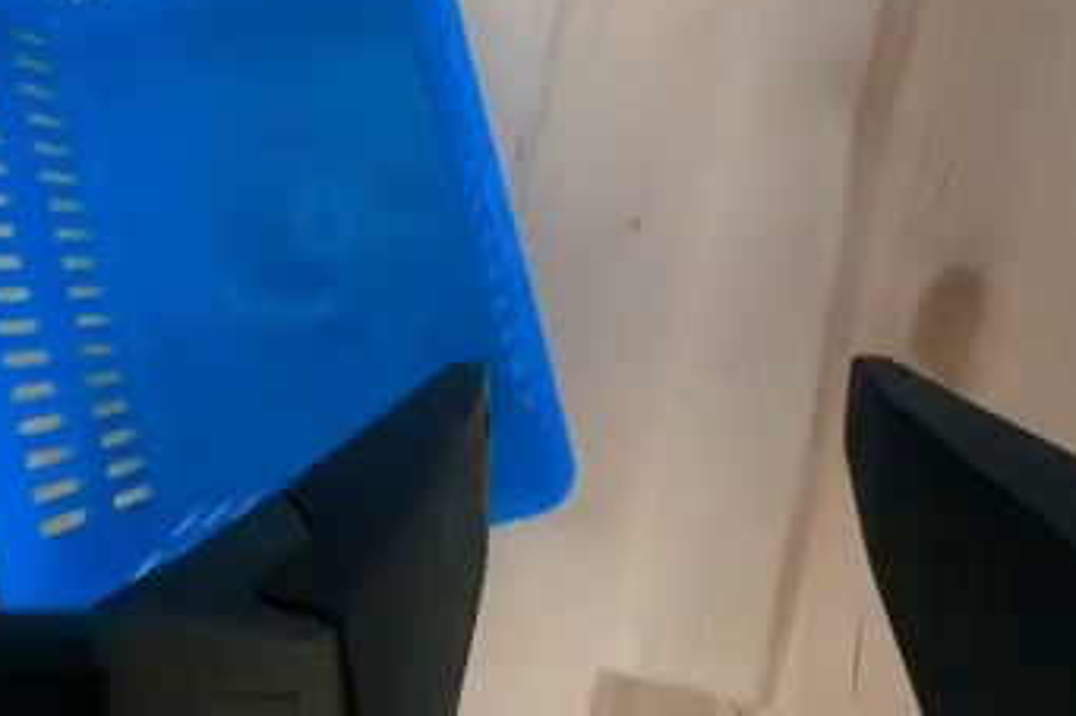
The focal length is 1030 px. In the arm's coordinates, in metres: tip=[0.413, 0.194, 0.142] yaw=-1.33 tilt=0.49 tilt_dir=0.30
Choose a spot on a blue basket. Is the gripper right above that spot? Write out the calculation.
Blue basket: at (203, 175)
Spot straight below the gripper: (641, 378)
Gap right in the image ≈ -0.112 m
Gap up in the image ≈ 0.051 m
Image right, in the arm's axes = (cos(yaw), sin(yaw)) = (cos(-1.33), sin(-1.33)) = (0.238, -0.971)
Image up, in the arm's axes = (-sin(yaw), cos(yaw)) = (0.971, 0.238)
Move = gap right * image right + gap up * image up = -0.112 * (0.238, -0.971) + 0.051 * (0.971, 0.238) = (0.023, 0.121) m
Goal = tip + move = (0.413, 0.194) + (0.023, 0.121) = (0.436, 0.315) m
Distance to move = sqrt(0.023^2 + 0.121^2) = 0.123 m
Lined up (within 0.02 m)? 0.123 >= 0.02, so no
